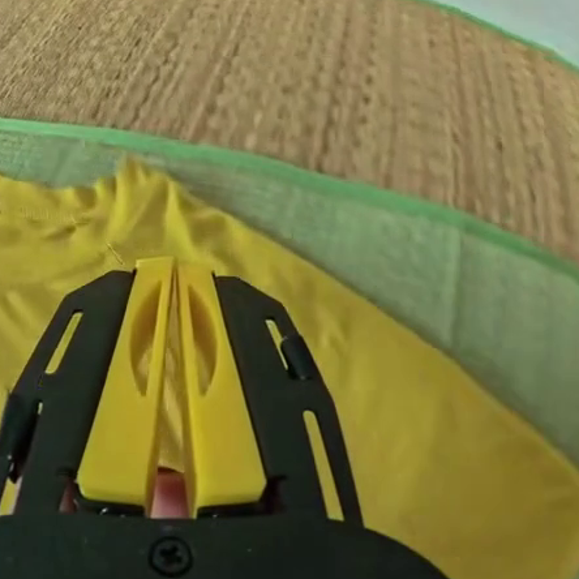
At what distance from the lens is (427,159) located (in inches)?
11.83

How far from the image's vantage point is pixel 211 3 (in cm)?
34.4

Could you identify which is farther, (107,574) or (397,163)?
(397,163)

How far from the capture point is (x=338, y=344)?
24.6 centimetres

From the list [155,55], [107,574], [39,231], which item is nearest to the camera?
[107,574]

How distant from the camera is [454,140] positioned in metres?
0.311

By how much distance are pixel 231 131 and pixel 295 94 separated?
7.2 centimetres

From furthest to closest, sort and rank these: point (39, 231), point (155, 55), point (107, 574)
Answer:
1. point (155, 55)
2. point (39, 231)
3. point (107, 574)

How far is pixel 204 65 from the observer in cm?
31.1

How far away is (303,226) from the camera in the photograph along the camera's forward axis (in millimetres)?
270

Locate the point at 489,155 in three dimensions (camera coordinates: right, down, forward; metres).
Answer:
(0.192, -0.116, 0.311)

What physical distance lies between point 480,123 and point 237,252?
10.74 inches

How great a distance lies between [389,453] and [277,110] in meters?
0.279

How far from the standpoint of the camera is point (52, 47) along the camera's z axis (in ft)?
1.038

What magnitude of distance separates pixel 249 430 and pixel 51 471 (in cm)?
4.0

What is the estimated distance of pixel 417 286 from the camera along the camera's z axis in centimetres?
26.5

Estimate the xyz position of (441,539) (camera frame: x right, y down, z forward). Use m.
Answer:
(0.116, 0.164, 0.213)

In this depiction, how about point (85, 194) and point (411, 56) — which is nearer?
point (85, 194)

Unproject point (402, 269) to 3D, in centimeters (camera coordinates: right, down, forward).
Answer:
(8.3, -1.4, 26.8)

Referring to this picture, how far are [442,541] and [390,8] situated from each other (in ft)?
1.687

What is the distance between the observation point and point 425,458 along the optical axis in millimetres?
227

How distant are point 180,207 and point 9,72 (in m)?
0.326

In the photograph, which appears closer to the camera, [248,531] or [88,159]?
[248,531]
